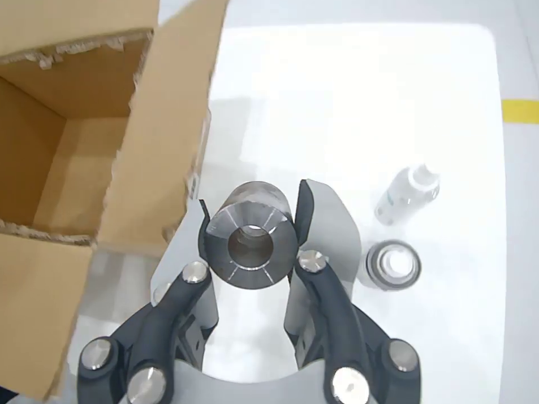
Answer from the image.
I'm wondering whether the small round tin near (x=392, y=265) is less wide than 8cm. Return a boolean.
true

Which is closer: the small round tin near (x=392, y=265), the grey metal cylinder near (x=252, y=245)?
the grey metal cylinder

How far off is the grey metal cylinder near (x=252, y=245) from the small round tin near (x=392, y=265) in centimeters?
approximately 16.8cm

